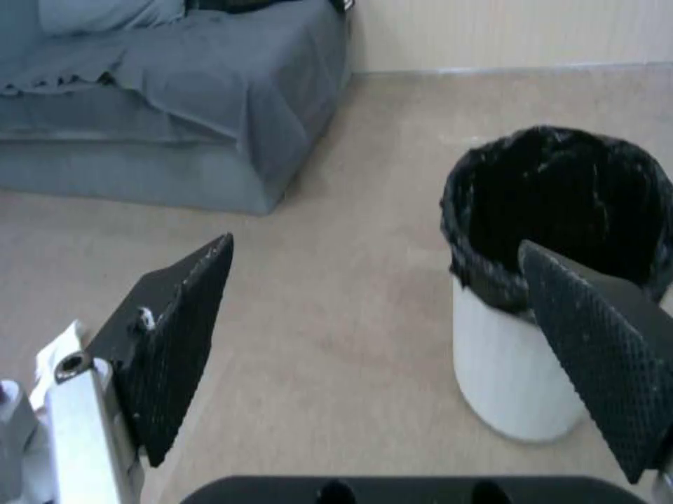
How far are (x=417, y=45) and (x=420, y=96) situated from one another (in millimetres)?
219

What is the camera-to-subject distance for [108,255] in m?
0.93

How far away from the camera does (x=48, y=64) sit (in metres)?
1.02

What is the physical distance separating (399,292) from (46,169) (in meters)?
1.21

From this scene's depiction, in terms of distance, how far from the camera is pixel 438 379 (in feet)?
1.85

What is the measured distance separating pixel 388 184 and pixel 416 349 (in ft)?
1.38

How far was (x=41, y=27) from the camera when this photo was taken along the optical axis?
131.4 centimetres

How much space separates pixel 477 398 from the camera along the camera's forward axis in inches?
19.62

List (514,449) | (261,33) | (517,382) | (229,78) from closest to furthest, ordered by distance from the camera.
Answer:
(517,382), (514,449), (229,78), (261,33)

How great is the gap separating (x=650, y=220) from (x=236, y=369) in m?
0.63

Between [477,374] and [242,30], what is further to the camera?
[242,30]

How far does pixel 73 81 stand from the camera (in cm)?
89.0

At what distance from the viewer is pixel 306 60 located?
94.1cm

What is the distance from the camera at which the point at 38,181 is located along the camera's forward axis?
3.898 feet

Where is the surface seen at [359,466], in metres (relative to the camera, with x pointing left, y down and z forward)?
(-0.031, 0.233, 0.504)

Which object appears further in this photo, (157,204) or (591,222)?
(157,204)

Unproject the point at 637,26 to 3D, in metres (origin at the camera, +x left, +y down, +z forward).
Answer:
(-0.953, -0.548, 1.100)

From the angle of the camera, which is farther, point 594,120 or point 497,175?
point 594,120

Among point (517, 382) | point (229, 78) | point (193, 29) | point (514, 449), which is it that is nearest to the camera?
point (517, 382)

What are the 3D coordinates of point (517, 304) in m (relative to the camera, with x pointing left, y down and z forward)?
(-0.178, 0.037, 0.343)

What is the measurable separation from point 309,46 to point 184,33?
1.344 ft

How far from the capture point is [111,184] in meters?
1.08

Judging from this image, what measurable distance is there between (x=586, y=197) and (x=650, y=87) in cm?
84.0
